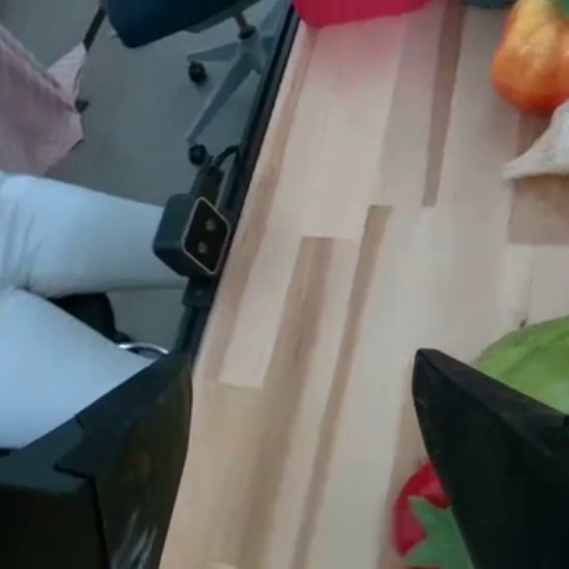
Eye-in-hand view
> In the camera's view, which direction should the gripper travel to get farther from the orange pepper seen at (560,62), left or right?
left
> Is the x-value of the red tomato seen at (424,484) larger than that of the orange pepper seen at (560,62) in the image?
no
